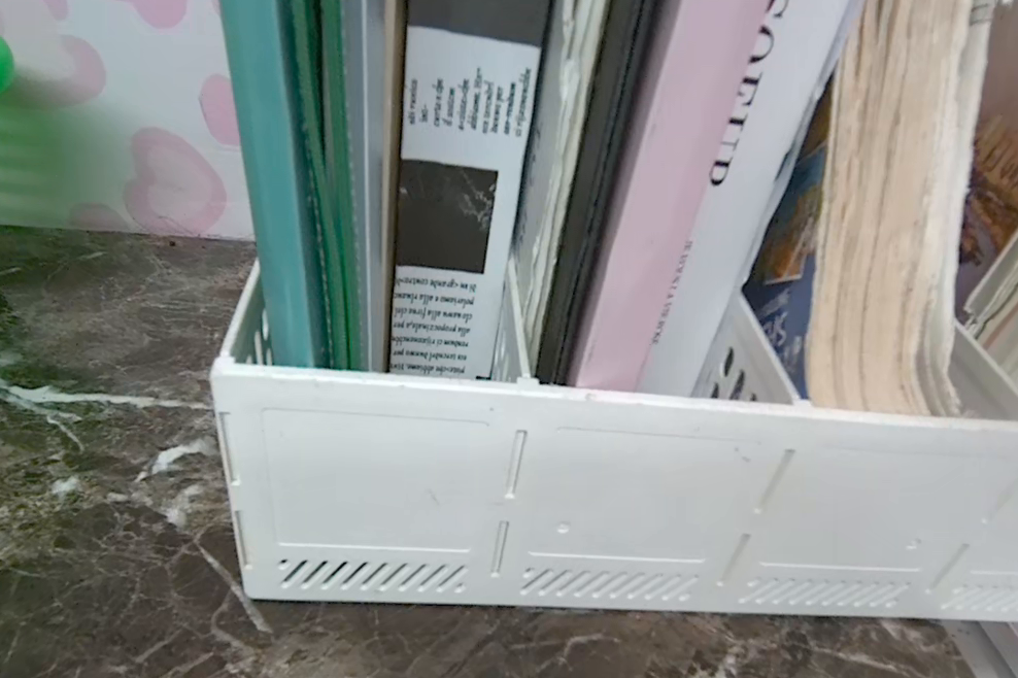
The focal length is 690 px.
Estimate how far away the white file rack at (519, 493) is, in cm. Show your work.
Physical span: about 10.1 cm
Edge pixels: (734, 611), (746, 306)
Span in the image = sqrt((746 - 734)^2 + (611 - 306)^2) = 305 px
Distance from the camera = focal length * physical span / span in the image = 690 * 10.1 / 305 = 22.8 cm
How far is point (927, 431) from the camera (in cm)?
20.4
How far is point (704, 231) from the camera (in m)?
0.227
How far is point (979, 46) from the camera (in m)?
0.205
